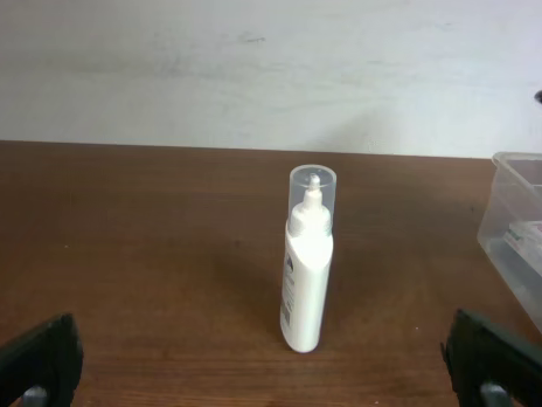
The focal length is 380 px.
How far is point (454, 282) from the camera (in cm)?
36.4
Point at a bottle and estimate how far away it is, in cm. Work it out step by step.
Pixel: (308, 241)
Opposite edges: (286, 257), (331, 260)
Span in pixels = sqrt((331 - 286)^2 + (260 - 257)^2) = 45 px
Physical span ≈ 3.0 cm
Depth = focal length * physical span / span in pixels = 380 * 3.0 / 45 = 25.3 cm
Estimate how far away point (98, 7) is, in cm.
52.3
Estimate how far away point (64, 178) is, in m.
0.520
